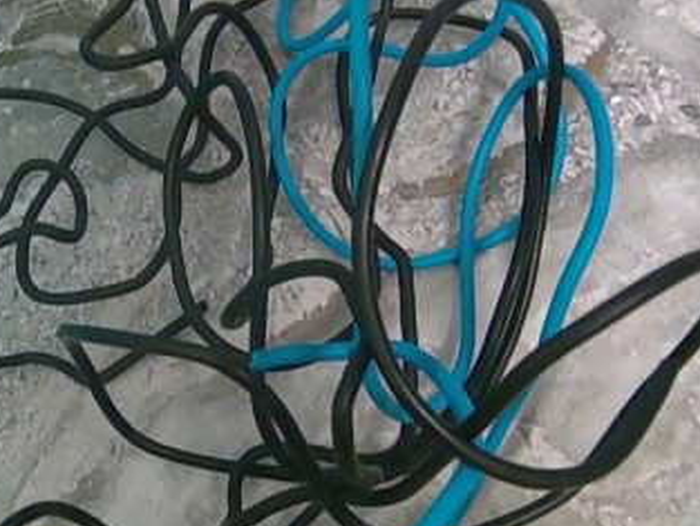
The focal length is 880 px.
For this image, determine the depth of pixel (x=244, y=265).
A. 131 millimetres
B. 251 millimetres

A

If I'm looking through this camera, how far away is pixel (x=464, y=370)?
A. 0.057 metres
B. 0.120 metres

B

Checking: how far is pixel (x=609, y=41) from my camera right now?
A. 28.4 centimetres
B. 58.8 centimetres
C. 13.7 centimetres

C

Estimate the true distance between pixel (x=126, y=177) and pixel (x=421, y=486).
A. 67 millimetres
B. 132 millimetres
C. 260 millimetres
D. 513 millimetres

A

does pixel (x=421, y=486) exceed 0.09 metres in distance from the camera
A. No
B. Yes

B

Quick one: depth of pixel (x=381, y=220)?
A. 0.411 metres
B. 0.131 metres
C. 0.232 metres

B

